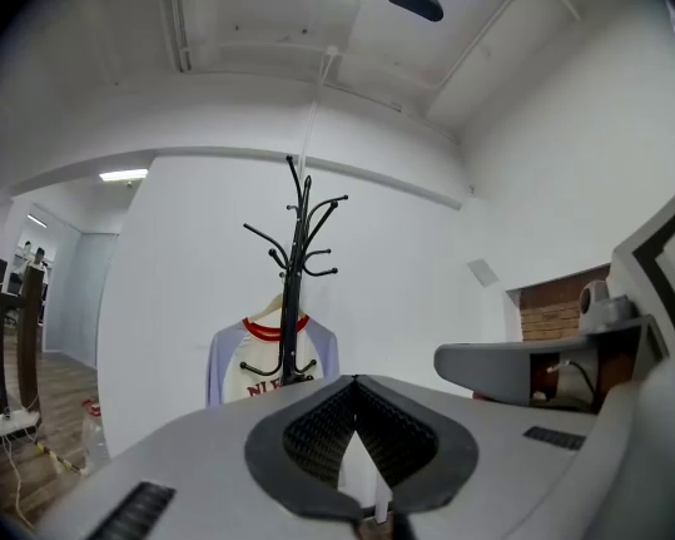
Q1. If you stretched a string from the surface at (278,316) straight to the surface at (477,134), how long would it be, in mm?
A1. ~2387 millimetres

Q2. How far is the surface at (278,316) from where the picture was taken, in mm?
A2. ~625 millimetres

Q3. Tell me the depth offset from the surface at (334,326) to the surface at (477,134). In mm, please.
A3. ~491 millimetres

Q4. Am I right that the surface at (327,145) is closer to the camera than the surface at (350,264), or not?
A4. no

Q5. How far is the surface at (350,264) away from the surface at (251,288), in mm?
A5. ~529 millimetres

